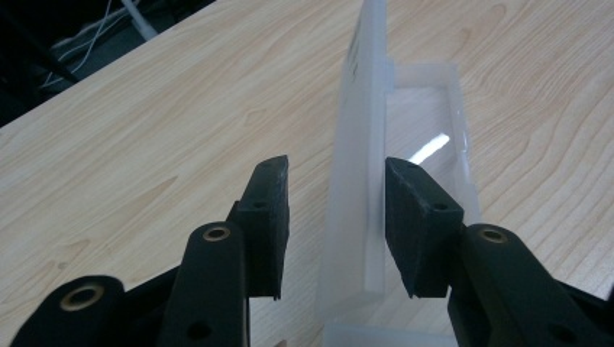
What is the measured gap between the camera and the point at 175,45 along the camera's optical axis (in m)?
0.323

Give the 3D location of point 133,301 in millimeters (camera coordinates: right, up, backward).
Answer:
(-35, -26, -63)

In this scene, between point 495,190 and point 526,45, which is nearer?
point 495,190

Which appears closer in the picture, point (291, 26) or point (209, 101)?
point (209, 101)

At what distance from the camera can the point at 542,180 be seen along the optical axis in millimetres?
176

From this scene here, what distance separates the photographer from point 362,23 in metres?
0.158

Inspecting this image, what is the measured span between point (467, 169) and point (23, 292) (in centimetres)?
29.4

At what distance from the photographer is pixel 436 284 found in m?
0.076

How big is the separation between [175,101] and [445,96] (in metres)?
0.220

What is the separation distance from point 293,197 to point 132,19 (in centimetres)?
165.6

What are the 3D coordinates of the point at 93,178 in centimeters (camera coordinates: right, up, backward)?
(-16.9, -0.4, -24.6)

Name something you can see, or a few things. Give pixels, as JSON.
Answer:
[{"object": "clear case", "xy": [377, 180]}]

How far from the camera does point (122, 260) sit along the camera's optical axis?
20.3cm

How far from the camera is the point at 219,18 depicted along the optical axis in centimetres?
33.6

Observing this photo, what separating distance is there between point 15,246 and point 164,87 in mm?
167

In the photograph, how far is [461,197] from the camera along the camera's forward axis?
0.590ft

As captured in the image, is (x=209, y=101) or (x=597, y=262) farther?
(x=209, y=101)

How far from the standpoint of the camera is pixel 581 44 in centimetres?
22.2
